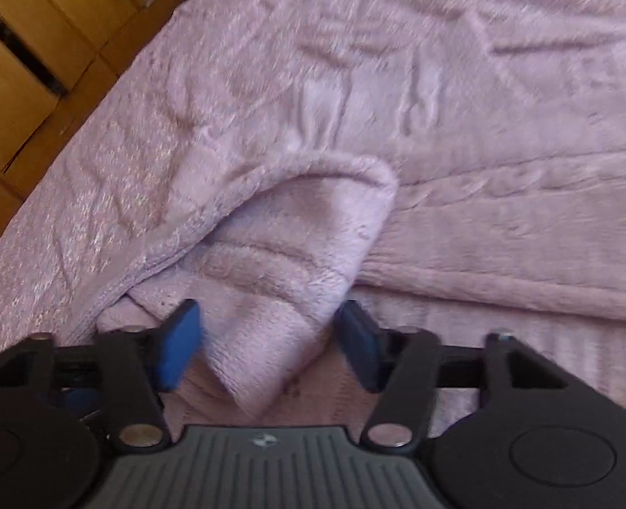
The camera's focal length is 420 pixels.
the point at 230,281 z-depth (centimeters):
16.4
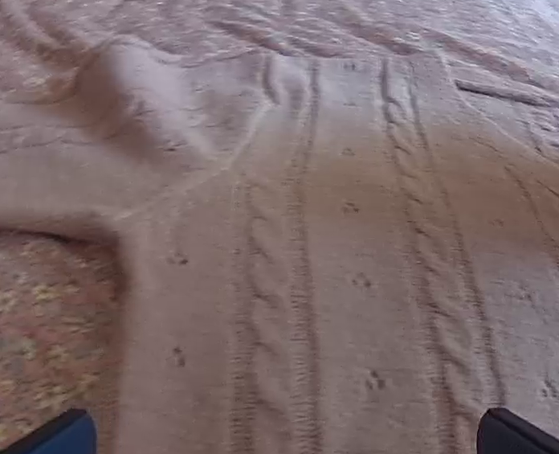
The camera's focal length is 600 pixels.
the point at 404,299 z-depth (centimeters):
23.9
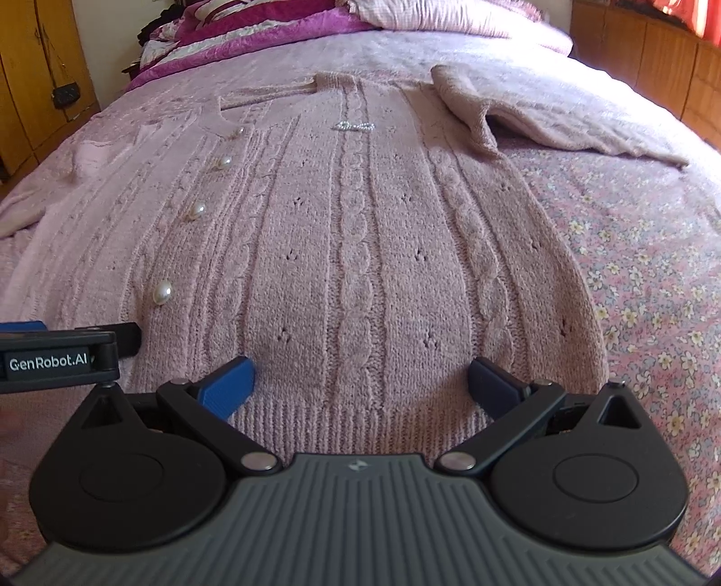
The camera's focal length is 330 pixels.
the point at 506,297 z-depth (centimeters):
16.2
